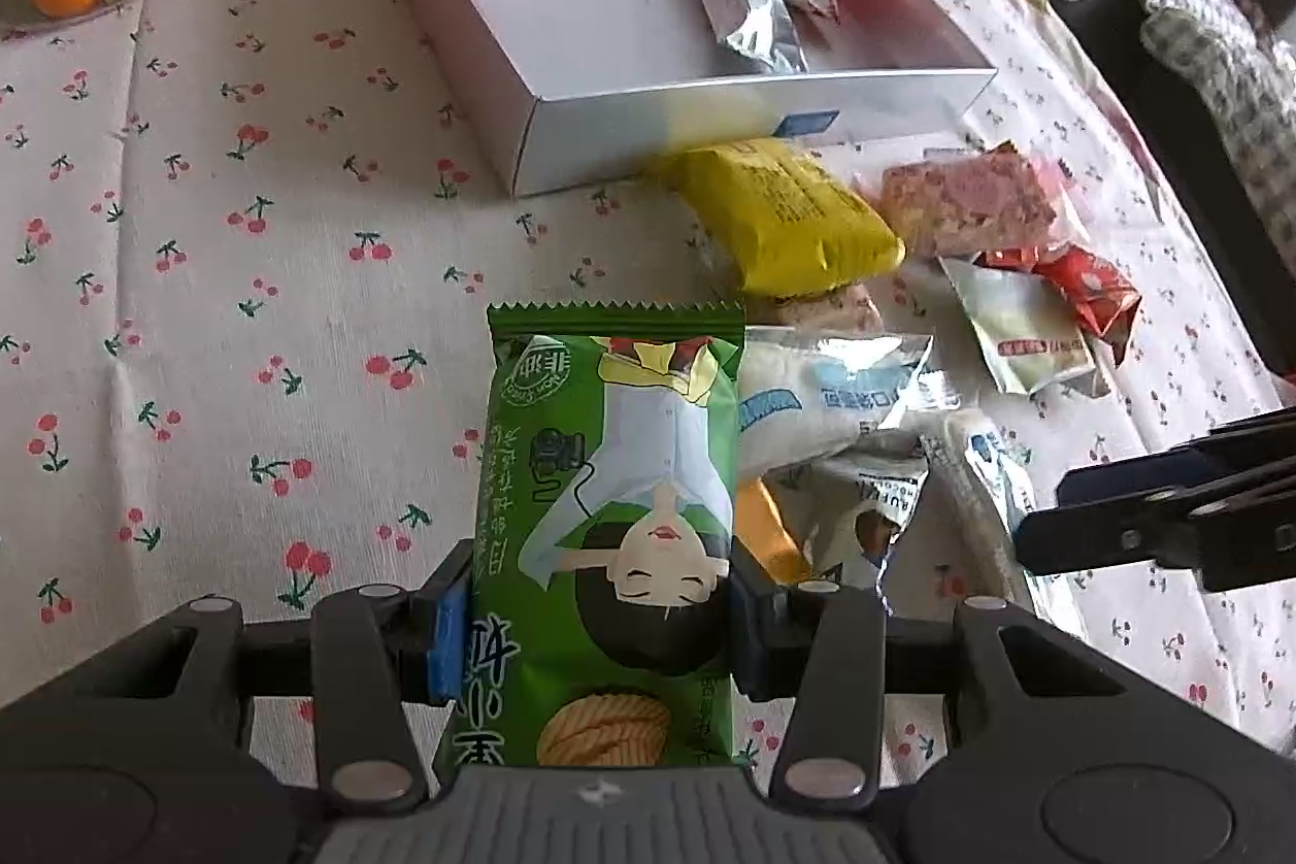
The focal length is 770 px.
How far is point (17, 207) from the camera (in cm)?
21.2
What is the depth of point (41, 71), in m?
0.24
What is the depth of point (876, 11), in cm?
37.1
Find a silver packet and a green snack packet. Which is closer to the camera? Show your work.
Silver packet: pixel (743, 4), depth: about 30.7 cm
Green snack packet: pixel (605, 497), depth: about 12.7 cm
Comparison: 12.7 < 30.7
Closer: green snack packet
